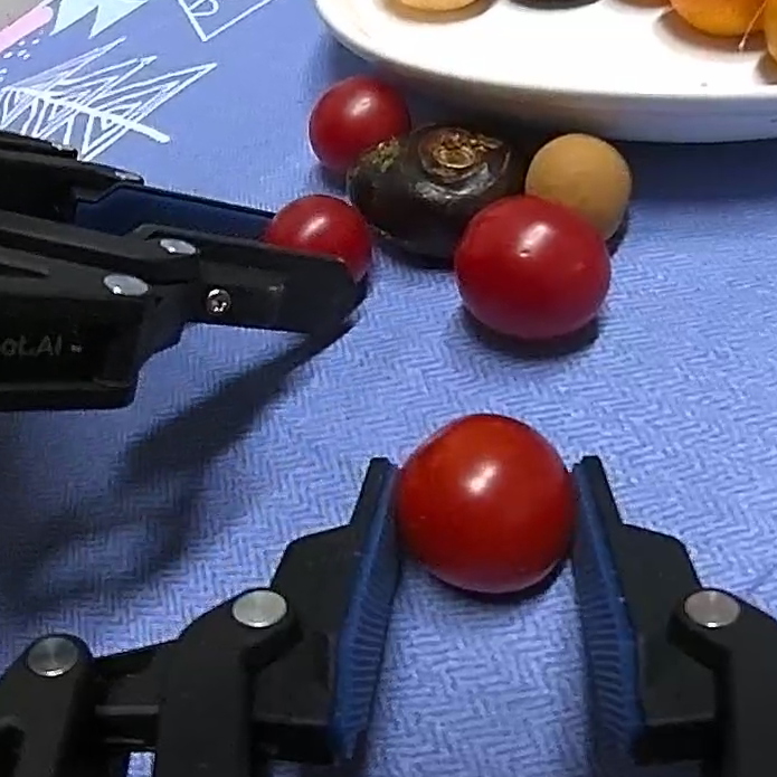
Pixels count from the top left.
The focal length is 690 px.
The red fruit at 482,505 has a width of 0.030 m.
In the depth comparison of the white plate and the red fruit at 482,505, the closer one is the red fruit.
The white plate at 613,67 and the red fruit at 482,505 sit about 0.164 m from each other.
